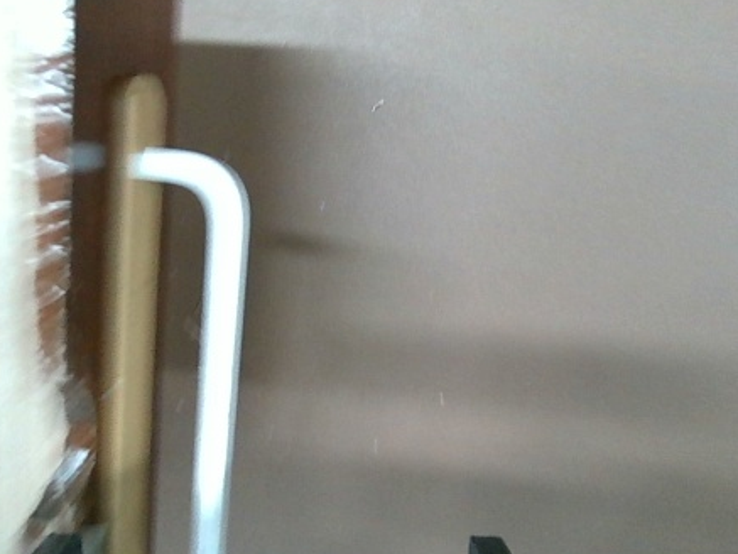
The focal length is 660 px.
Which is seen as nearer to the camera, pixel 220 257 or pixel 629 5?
pixel 220 257

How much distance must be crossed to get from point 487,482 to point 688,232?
0.157m

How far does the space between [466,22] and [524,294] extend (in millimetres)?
132

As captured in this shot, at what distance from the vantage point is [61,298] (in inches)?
6.08

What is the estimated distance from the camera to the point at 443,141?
32.2 centimetres

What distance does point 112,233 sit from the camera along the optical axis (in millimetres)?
172

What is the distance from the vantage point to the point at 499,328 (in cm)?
33.1

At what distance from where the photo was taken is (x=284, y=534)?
35.6cm

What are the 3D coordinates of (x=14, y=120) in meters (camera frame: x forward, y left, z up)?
(0.214, 0.120, 0.053)

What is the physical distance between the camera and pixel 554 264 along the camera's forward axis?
12.80 inches

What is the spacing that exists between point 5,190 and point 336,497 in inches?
8.96

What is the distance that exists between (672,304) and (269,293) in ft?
0.648

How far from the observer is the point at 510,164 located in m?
0.321

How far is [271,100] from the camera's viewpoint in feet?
1.069

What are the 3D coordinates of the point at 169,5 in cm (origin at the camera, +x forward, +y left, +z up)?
(19.4, 6.0, 8.1)

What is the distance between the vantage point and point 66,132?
0.148 m

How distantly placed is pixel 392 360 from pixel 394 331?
0.050 ft

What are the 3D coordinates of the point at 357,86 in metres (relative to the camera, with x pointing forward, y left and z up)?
(0.322, 0.006, 0.092)

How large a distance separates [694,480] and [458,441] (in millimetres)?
117

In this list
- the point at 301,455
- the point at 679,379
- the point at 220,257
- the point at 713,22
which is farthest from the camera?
the point at 301,455

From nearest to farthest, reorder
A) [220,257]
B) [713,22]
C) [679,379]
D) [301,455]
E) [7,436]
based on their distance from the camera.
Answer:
1. [220,257]
2. [7,436]
3. [713,22]
4. [679,379]
5. [301,455]

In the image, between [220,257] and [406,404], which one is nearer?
[220,257]

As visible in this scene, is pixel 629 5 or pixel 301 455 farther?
pixel 301 455
